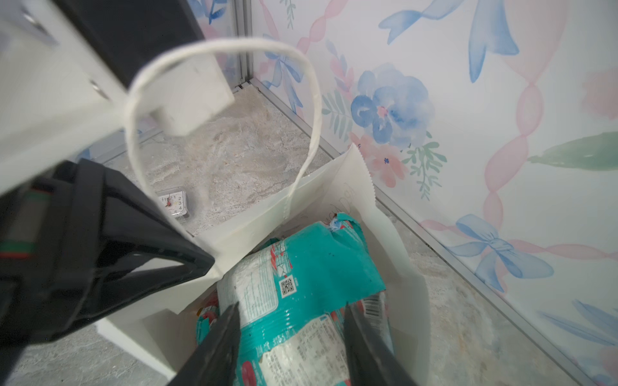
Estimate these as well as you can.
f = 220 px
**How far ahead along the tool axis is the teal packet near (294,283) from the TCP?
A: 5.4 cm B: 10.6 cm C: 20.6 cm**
A

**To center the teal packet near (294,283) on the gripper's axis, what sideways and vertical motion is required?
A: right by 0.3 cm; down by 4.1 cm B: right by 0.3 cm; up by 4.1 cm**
A

